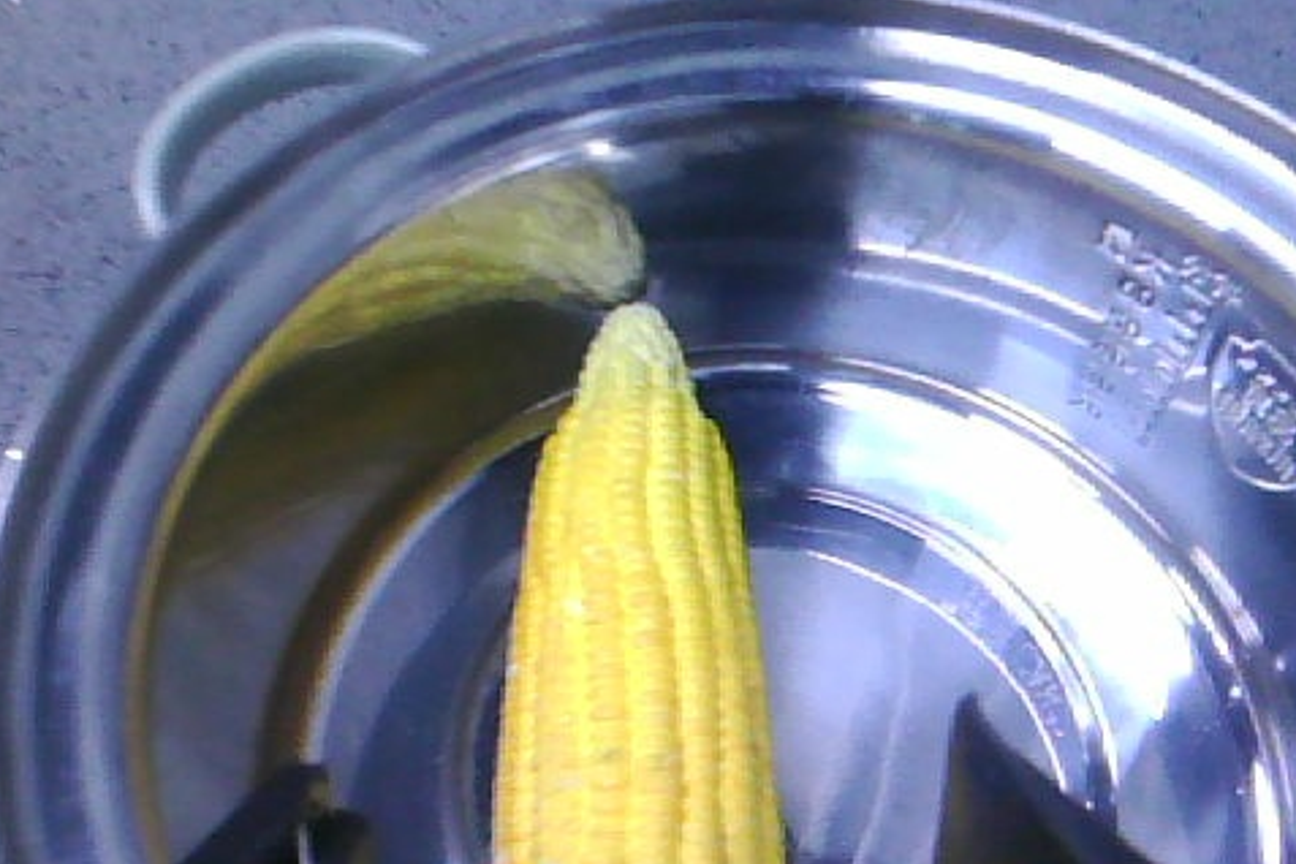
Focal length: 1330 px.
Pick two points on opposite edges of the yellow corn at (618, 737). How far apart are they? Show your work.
Real span ≈ 4.5 cm
Edge pixels: (504, 737), (767, 737)
Span in pixels = 767 − 504 = 263 px
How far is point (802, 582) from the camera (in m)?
0.29
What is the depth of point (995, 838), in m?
0.10
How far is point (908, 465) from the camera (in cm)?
28.9
